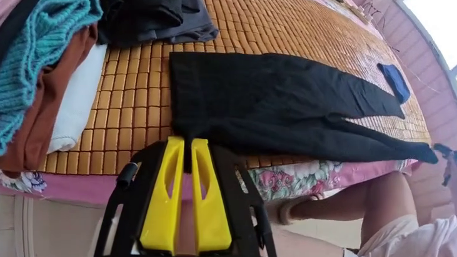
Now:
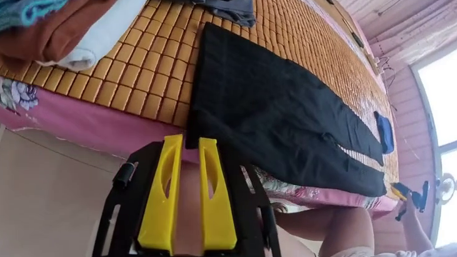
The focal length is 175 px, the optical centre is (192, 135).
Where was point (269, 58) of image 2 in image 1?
[244, 62]
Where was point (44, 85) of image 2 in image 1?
[46, 169]
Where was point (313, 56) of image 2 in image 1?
[292, 37]
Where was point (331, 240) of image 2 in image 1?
[370, 217]
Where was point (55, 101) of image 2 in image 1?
[59, 180]
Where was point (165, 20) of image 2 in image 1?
[129, 69]
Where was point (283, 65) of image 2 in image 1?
[261, 62]
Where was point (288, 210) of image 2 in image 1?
[319, 197]
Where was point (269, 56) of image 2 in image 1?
[242, 60]
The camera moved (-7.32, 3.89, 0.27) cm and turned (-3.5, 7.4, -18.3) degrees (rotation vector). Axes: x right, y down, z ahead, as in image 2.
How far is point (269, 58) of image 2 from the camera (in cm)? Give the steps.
Same point in image 1: (244, 62)
Lens distortion: too large to triangulate
Estimated depth ≈ 38.5 cm
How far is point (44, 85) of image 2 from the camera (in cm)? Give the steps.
Same point in image 1: (46, 169)
Lens distortion: too large to triangulate
Estimated depth ≈ 23.4 cm
